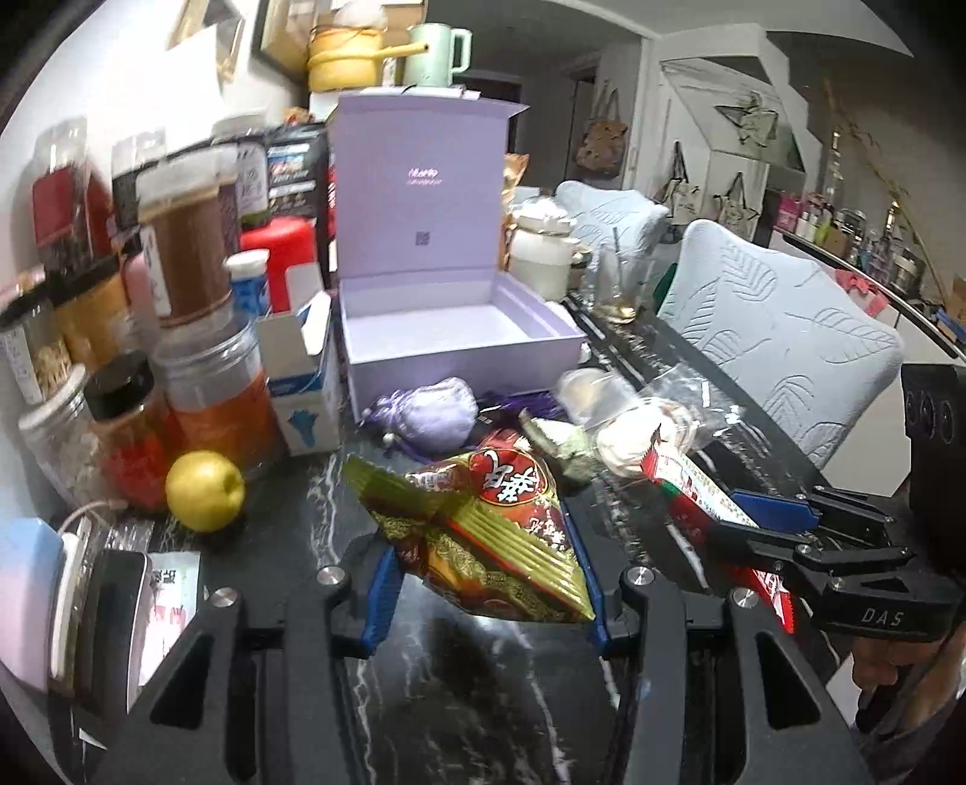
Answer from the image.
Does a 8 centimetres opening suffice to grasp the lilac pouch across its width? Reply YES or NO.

YES.

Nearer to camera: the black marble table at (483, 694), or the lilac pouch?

The black marble table.

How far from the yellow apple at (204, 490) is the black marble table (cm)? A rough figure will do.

~20 centimetres.

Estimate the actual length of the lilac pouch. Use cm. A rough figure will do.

~8 centimetres.

